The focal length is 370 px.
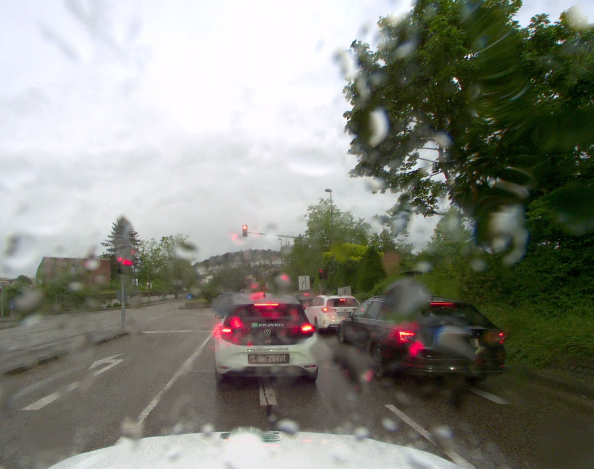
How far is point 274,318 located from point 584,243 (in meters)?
8.18

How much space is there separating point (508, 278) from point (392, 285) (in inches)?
409

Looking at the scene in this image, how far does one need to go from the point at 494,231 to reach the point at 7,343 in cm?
1607

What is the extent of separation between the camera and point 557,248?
31.2 feet

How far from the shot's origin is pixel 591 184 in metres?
9.13

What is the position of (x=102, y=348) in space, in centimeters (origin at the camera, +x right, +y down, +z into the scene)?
(-570, 324, 962)

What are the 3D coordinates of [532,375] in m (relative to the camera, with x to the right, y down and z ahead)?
(4.23, 2.60, 7.09)

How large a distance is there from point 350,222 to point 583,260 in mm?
48604

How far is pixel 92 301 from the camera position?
39.3m

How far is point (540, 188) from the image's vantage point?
35.4ft

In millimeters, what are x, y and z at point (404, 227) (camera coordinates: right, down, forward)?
(4322, -159, 16434)

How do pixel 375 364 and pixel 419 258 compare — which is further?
pixel 419 258

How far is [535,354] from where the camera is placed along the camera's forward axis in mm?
7586

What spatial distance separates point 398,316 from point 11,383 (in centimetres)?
673

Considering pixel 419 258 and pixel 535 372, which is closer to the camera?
pixel 535 372

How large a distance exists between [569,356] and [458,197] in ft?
22.0

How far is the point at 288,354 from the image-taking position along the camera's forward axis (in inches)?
222

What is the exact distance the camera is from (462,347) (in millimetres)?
5647

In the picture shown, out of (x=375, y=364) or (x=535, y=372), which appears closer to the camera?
(x=375, y=364)

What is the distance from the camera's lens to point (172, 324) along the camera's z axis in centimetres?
1694

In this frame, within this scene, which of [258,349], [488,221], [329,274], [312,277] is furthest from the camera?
[312,277]

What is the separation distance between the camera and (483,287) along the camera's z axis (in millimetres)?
11363

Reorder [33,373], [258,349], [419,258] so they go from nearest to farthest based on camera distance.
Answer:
1. [258,349]
2. [33,373]
3. [419,258]
